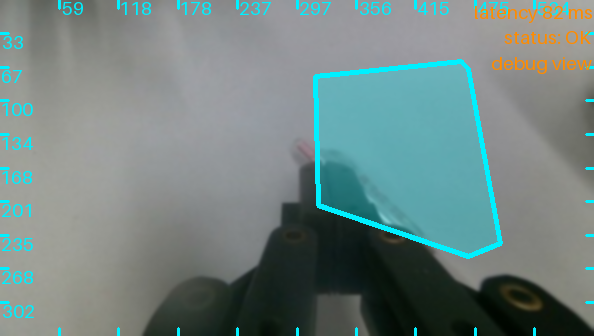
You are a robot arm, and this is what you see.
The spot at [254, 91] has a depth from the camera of 14.9 cm.
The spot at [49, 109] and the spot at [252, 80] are 10.1 cm apart.
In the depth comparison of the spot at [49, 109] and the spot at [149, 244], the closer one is the spot at [149, 244].
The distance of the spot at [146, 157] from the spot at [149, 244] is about 4.0 cm.
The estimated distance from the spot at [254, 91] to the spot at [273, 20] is 5.3 cm.
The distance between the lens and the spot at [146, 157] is 13.5 cm.
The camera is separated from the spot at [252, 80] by 15.3 cm.
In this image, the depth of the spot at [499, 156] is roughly 12.9 cm.
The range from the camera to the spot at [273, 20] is 17.3 cm.
